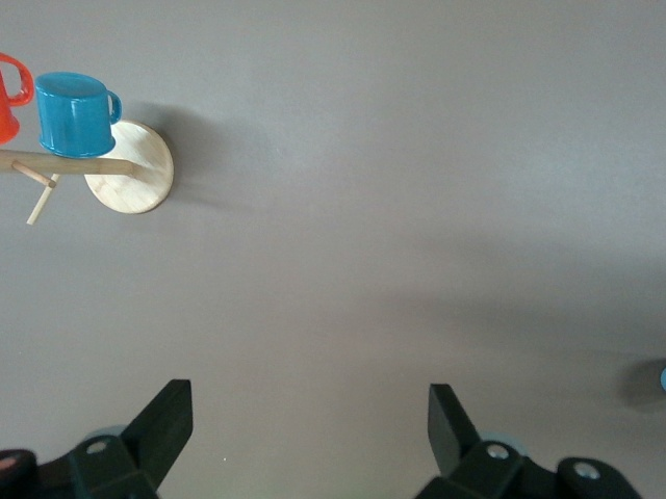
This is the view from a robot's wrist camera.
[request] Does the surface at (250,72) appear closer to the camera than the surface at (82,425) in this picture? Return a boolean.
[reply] True
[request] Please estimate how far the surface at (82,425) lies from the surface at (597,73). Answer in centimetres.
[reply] My estimate is 93.0cm.
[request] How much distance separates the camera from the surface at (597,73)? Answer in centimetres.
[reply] The depth is 51.5cm.
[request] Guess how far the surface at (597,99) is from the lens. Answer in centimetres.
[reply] About 52.0cm from the camera.
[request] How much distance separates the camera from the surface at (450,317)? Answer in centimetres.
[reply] It's about 58.7cm away.
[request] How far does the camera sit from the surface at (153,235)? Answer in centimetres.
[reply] 59.6cm from the camera.
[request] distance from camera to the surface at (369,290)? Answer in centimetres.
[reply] Maybe 58.8cm.
